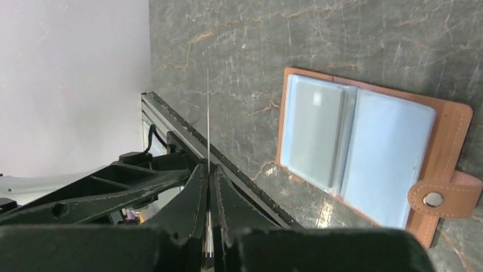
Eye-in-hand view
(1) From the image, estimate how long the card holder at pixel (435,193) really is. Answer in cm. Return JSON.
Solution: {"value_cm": 16.6}
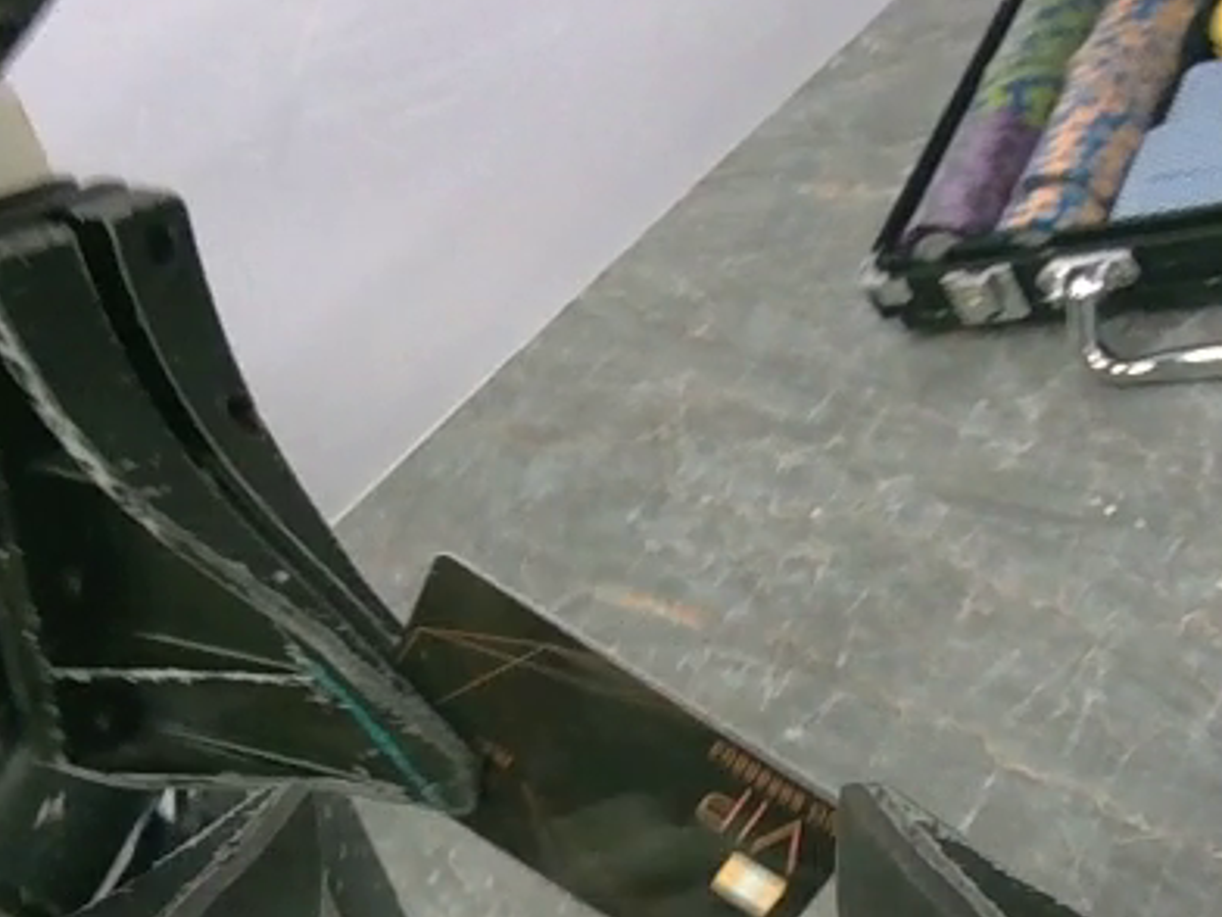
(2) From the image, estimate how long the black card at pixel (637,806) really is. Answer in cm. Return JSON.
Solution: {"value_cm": 8.3}
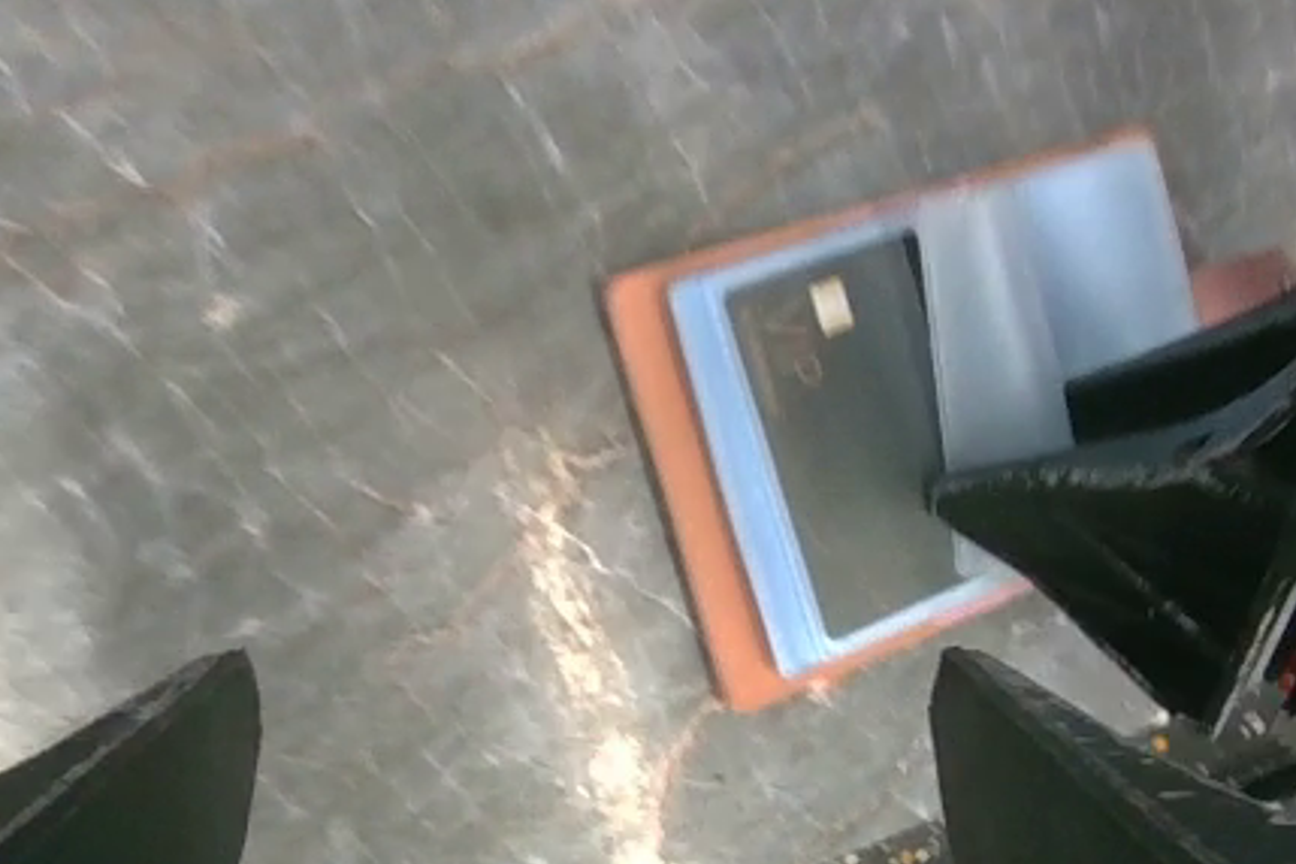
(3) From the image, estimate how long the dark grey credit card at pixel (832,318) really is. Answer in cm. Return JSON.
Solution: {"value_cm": 8.5}
